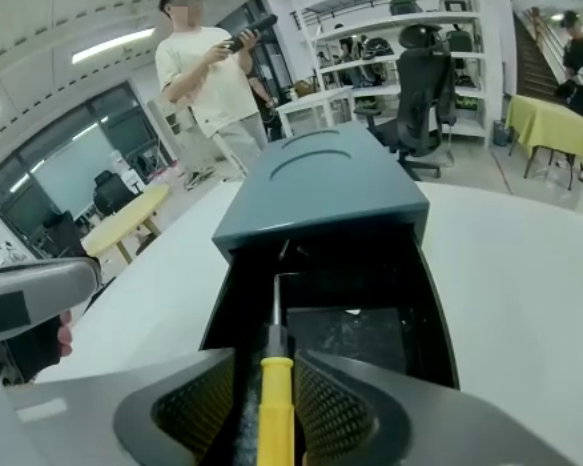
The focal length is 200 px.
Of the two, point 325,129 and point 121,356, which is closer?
point 121,356

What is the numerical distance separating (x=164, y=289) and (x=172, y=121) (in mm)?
4581

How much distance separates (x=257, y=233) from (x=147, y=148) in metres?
5.069

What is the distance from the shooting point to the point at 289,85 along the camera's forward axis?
6895 millimetres

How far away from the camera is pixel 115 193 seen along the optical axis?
9.022 feet

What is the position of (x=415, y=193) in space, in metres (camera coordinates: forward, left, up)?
(0.118, -0.078, 0.026)

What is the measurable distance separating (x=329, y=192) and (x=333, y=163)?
0.177 feet

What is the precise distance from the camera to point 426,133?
3.874 feet

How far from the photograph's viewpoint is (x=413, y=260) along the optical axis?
118mm

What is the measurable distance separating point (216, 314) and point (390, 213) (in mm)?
124

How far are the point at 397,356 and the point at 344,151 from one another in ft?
0.614

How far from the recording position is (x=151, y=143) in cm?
369.2

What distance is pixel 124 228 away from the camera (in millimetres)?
773

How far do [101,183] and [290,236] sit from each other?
4.221m

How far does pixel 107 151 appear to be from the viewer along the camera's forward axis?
3067 millimetres

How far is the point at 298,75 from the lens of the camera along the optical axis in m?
6.761

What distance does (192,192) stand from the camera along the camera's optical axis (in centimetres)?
318.1

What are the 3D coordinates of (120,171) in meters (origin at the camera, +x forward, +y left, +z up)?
(2.908, 3.092, 1.241)

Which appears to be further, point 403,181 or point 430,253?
point 430,253

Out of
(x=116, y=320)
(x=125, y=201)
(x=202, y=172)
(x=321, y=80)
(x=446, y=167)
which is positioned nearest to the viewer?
(x=116, y=320)

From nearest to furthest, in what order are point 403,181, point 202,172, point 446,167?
point 403,181 → point 446,167 → point 202,172

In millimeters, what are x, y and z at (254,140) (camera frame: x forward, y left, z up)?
(1115, 202, 540)

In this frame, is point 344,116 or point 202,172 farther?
point 202,172
